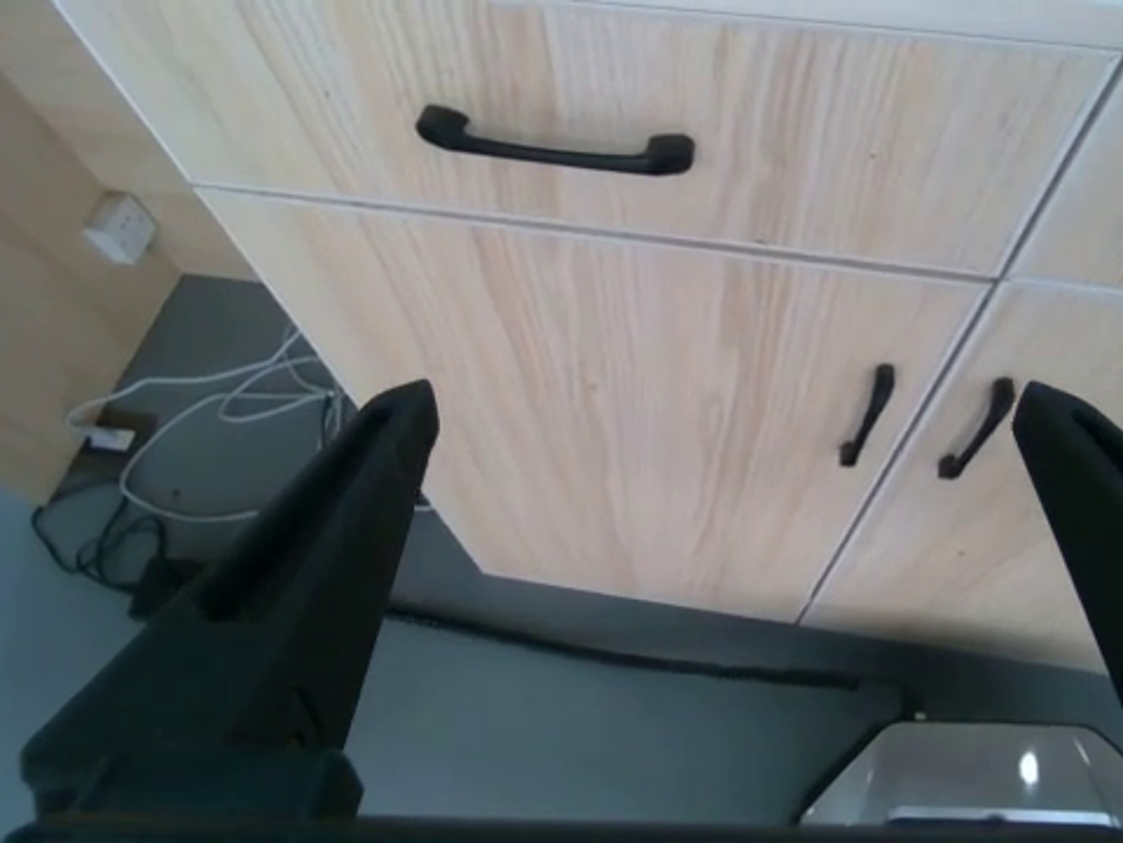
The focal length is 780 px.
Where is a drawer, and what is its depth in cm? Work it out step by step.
Pixel: (880, 139)
Opposite edges: (123, 84), (1055, 164)
Span in pixels = sqrt((1055 - 123)^2 + (164 - 84)^2) = 935 px
Actual span ≈ 40.6 cm
Distance = focal length * actual span / span in pixels = 780 * 40.6 / 935 = 33.9 cm
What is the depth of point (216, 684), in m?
0.074
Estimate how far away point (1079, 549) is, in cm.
11.4
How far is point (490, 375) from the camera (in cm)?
53.5
